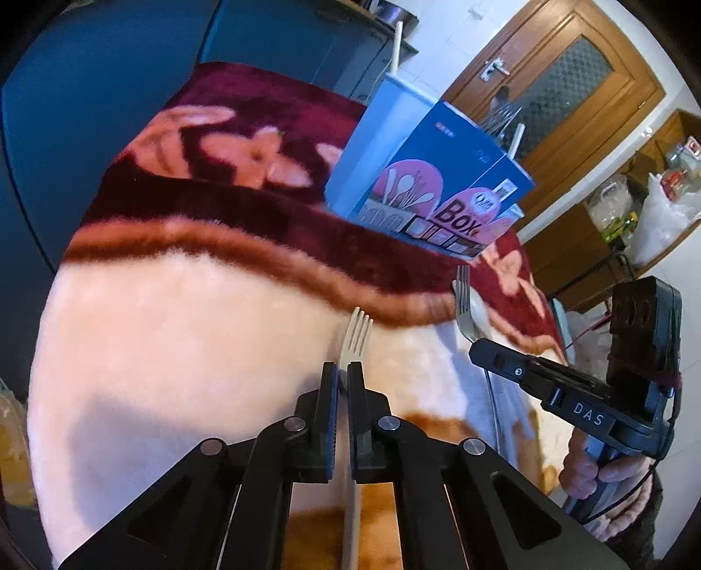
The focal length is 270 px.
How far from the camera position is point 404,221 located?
0.213m

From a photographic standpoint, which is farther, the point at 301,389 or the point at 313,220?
the point at 313,220

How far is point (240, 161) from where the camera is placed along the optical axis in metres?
0.191

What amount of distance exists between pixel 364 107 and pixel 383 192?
33.3 cm

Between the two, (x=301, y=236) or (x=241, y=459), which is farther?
(x=301, y=236)

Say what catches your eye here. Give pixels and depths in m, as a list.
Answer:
- cream plastic fork (357,335): 0.154 m

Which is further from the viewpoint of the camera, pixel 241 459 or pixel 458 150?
pixel 458 150

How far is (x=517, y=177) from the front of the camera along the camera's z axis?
0.168 meters

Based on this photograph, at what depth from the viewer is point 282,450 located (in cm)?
6.6

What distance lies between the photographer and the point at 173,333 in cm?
10.9

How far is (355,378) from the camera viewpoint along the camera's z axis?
0.349ft

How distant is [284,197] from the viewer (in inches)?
7.23

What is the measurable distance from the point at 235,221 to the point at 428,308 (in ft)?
0.490

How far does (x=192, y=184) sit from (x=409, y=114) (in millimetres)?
149

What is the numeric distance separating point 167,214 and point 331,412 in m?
0.144

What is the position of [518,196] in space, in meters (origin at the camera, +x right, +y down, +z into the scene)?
(0.152, -0.090, 0.188)

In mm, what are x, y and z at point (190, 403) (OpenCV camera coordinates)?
(-68, 46, 99)

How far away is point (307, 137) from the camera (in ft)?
0.794
